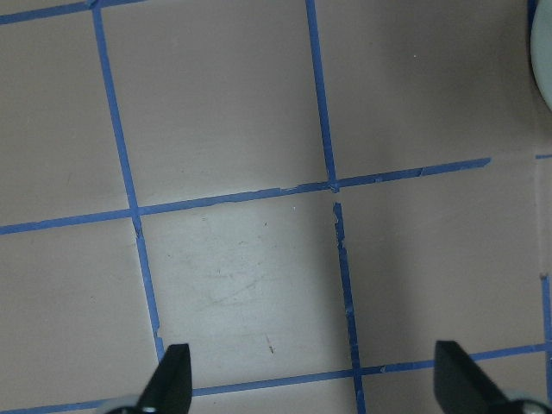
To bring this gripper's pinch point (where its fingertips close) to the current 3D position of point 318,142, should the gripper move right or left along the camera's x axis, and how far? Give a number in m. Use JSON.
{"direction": "right", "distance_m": 0.033}

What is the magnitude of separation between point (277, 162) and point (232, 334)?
220 millimetres

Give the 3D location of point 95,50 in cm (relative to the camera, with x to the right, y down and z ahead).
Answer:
(-21.0, -17.7, 45.3)

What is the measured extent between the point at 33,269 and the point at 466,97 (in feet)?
1.822

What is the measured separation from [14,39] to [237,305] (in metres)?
0.403

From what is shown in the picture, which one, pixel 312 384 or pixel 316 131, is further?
pixel 312 384

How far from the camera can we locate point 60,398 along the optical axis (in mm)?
511

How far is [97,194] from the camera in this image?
47.6 centimetres

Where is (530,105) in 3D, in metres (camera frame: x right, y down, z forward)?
(0.287, -0.116, 0.457)

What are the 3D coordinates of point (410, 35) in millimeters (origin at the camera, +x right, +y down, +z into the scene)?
(147, -192, 448)

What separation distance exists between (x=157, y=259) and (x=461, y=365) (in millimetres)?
415

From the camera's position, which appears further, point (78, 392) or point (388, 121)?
point (78, 392)

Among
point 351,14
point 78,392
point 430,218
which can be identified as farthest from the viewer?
point 78,392

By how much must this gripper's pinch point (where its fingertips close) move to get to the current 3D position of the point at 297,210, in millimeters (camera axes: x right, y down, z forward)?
(9, -54, 315)

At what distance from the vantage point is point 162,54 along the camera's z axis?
453 millimetres

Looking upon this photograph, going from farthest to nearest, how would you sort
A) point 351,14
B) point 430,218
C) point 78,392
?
point 78,392 → point 430,218 → point 351,14

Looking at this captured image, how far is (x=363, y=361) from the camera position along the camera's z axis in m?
0.501

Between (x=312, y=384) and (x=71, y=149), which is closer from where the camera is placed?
(x=71, y=149)

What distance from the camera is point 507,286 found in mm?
486

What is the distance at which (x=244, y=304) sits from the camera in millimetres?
492

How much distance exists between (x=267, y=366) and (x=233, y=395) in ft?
0.196

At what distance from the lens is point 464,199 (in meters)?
0.472

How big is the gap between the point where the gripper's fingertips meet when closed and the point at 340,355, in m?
0.368

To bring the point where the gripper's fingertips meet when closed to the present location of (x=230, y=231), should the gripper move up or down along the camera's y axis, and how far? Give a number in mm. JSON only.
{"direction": "up", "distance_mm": 28}

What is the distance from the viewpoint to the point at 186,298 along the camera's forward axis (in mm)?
492

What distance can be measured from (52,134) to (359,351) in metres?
0.453

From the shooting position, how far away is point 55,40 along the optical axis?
0.452 metres
